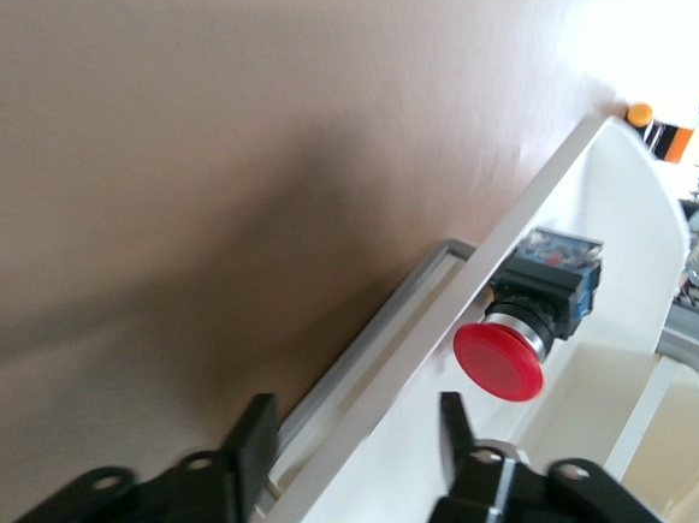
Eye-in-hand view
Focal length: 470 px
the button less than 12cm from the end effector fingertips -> Yes
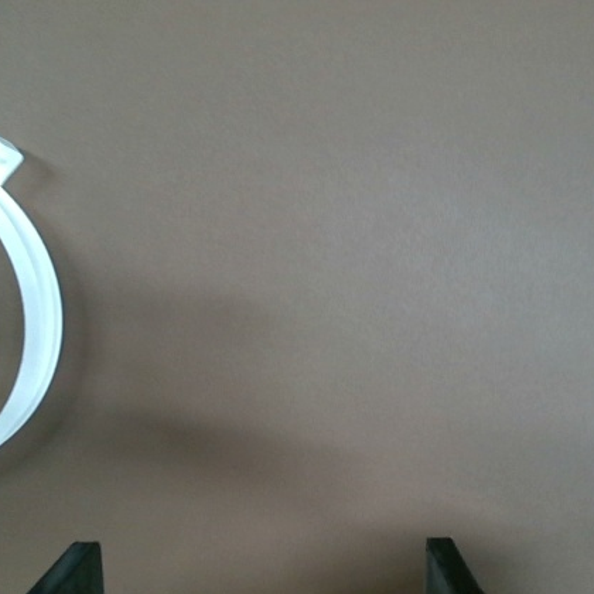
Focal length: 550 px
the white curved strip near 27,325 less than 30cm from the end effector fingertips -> Yes
